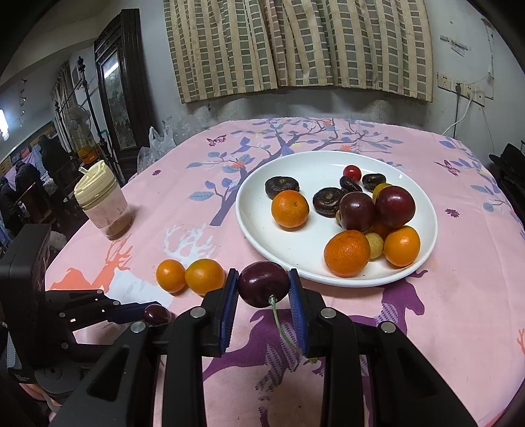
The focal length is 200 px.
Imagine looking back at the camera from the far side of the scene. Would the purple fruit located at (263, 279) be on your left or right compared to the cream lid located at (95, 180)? left
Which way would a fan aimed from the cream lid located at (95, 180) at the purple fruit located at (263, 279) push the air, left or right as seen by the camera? right
